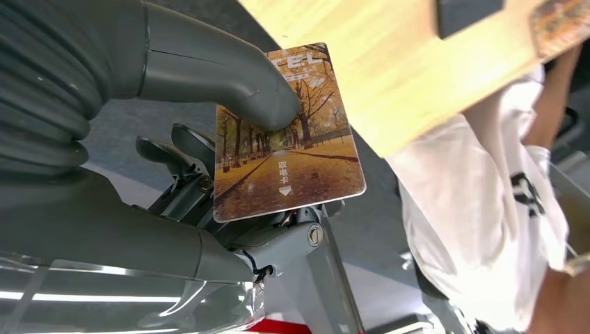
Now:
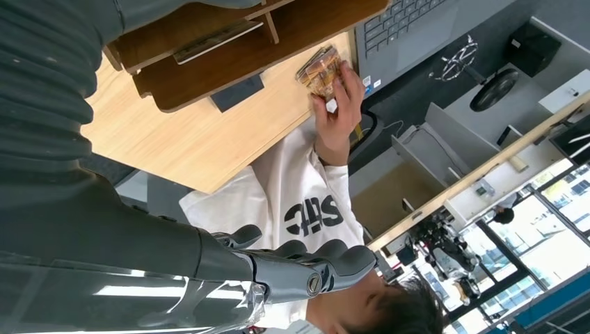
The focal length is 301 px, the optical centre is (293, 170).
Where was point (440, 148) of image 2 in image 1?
out of view
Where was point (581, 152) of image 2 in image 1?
out of view
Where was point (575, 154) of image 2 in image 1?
out of view
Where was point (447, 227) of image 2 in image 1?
out of view
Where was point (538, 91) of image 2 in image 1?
out of view
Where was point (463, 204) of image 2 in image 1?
out of view
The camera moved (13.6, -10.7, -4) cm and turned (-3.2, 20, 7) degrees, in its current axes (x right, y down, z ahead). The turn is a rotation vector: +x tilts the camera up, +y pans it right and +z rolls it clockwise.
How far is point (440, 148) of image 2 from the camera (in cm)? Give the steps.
In image 1: out of view, so can't triangulate
Depth ~ 269.1 cm
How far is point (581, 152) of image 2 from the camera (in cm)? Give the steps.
In image 1: out of view, so can't triangulate
Depth ~ 215.0 cm
